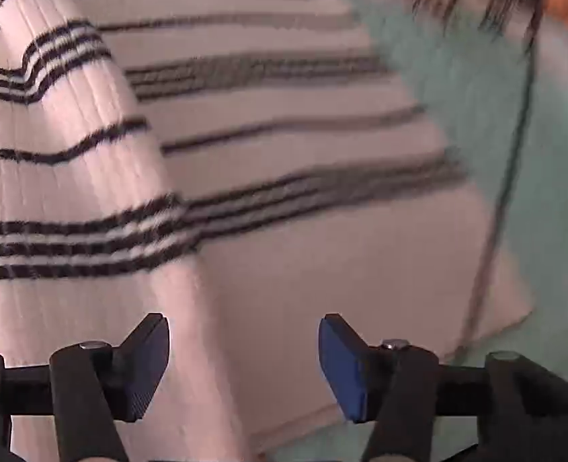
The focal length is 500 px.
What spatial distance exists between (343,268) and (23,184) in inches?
5.82

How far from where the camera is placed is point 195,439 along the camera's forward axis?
0.164m

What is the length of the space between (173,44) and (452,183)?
18.7cm

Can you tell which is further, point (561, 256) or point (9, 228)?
point (561, 256)

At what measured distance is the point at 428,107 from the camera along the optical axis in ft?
1.079

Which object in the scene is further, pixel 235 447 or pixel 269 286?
pixel 269 286

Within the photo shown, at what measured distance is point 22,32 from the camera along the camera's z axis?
0.198 m

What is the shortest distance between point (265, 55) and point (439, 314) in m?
0.175

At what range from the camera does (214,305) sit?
0.195 meters

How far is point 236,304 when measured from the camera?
0.206 meters

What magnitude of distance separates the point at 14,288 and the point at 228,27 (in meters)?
0.196

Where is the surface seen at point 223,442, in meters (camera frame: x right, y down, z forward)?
(-0.020, 0.075, 0.165)

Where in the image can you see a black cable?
(509, 167)

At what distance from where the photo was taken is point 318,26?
0.314 meters

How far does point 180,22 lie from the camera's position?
0.267m

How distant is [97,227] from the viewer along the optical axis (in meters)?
0.187

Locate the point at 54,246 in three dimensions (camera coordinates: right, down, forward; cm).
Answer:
(-8.7, 0.7, 17.7)

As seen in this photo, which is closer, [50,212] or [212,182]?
[50,212]
